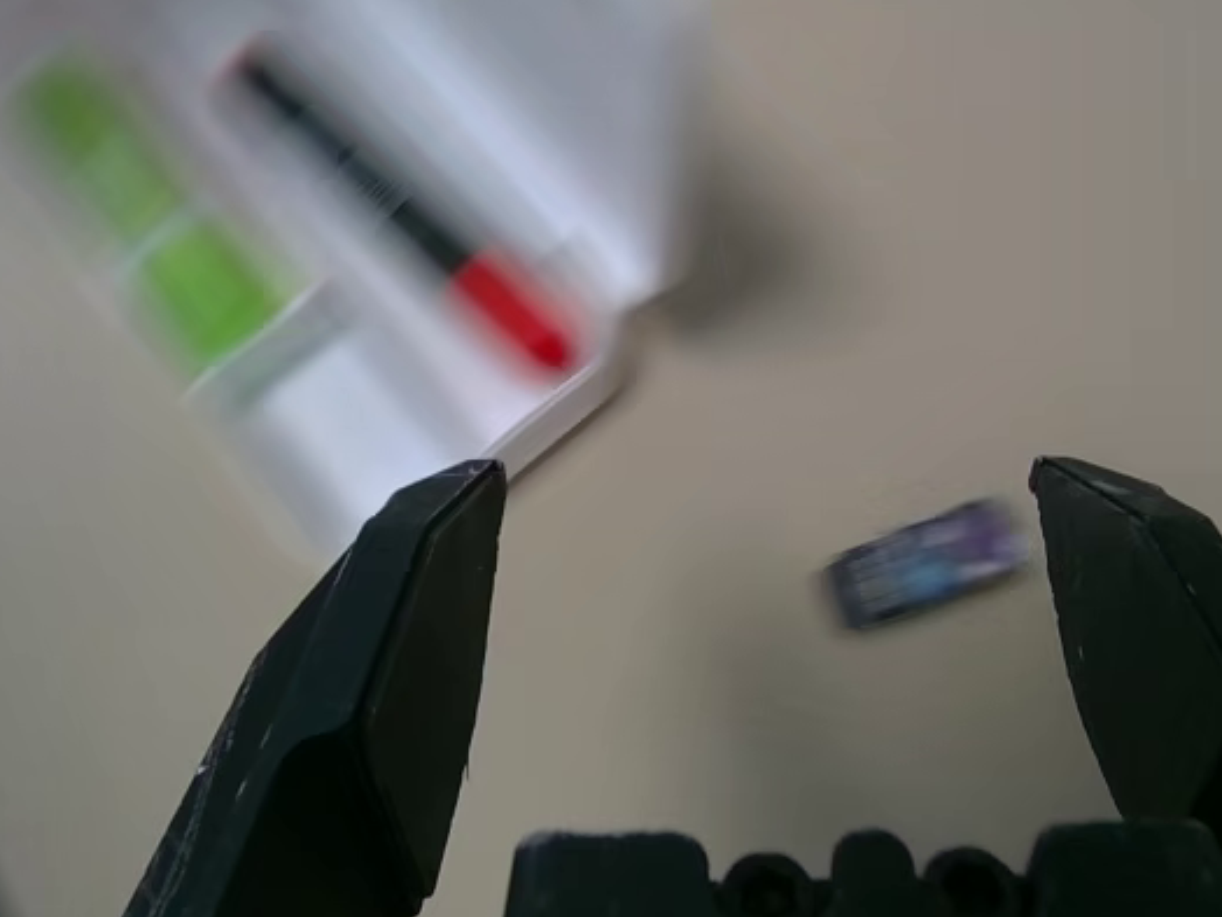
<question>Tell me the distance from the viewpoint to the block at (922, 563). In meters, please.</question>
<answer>0.188 m</answer>
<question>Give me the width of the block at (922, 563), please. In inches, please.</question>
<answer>0.7 in</answer>
